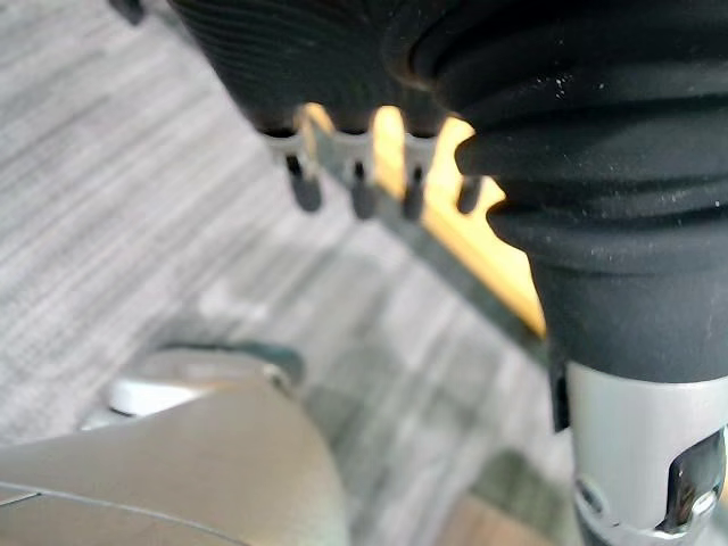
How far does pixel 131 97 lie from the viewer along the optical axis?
48.0 cm

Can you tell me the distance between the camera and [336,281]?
1.789ft

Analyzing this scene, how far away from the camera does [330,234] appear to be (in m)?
0.555

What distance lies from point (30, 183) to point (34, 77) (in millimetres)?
148

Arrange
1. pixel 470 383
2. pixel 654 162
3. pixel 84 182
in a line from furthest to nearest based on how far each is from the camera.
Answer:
pixel 470 383
pixel 84 182
pixel 654 162

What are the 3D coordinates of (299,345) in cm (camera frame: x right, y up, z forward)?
(-10.9, -9.1, 50.7)

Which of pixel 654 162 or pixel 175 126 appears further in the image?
pixel 175 126

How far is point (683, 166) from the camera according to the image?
0.154 feet

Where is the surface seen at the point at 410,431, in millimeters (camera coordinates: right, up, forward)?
(58, -235, 547)

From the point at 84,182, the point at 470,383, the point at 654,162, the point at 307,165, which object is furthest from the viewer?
the point at 470,383

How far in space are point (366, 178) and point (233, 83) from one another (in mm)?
71

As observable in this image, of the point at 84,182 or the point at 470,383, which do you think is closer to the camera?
the point at 84,182

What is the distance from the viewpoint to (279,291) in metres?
0.509

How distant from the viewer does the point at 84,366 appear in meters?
0.409

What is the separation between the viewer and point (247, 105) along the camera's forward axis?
94 millimetres

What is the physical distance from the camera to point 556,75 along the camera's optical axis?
1.98 inches

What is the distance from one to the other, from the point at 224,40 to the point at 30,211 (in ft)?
1.695

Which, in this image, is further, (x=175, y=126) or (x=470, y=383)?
(x=470, y=383)

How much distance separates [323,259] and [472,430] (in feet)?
1.257

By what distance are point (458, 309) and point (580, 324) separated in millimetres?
572

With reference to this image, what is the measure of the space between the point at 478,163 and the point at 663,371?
0.050 metres

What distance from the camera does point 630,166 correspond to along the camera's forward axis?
0.160 ft

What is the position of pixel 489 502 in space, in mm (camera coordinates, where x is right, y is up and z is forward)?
(194, -365, 577)
